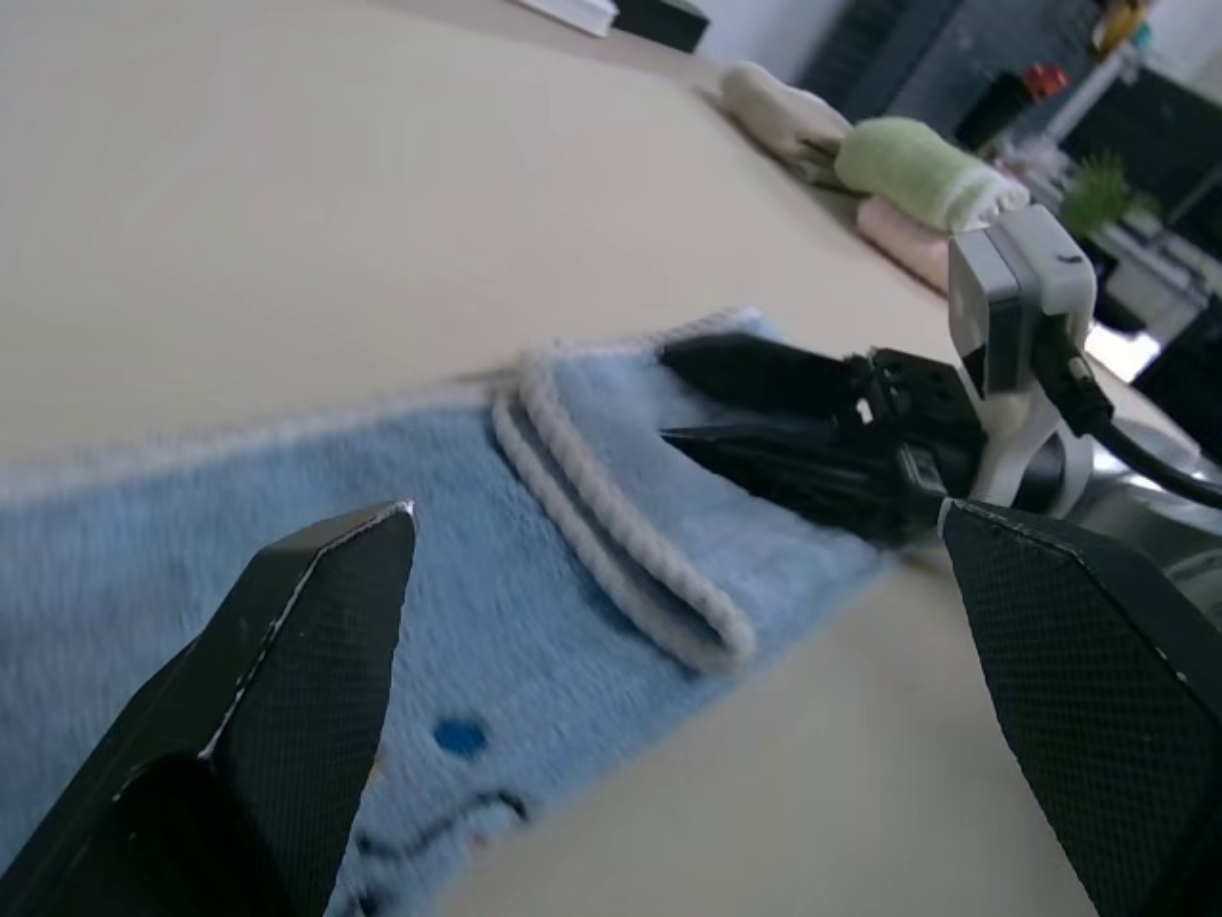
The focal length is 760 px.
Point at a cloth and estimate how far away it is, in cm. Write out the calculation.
Pixel: (892, 157)
Opposite edges: (914, 216), (949, 144)
Size in the image = √((949 - 914)² + (216 - 144)²) = 80 px
Physical size ≈ 6.4 cm
Distance = focal length × physical size / size in the image = 760 × 6.4 / 80 = 60.8 cm
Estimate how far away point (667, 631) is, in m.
0.180
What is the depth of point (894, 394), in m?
0.258
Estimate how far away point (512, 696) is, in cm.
15.5
